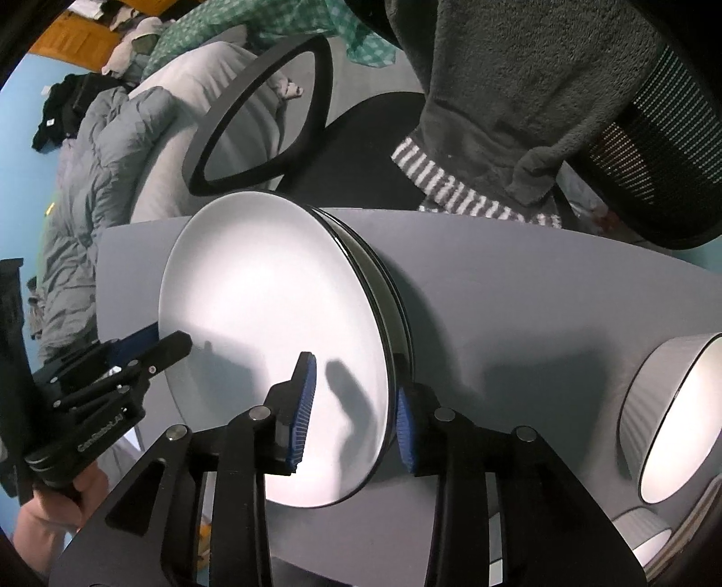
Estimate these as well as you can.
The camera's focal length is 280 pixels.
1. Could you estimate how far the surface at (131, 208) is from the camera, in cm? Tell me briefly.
About 59.1 centimetres from the camera.
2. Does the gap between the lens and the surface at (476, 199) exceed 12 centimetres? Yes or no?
Yes.
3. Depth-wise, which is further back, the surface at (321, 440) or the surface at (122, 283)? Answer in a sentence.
The farther one is the surface at (122, 283).
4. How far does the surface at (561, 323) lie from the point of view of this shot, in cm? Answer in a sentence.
It's about 11.9 centimetres away.
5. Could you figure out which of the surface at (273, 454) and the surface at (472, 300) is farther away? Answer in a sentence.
The farther one is the surface at (472, 300).
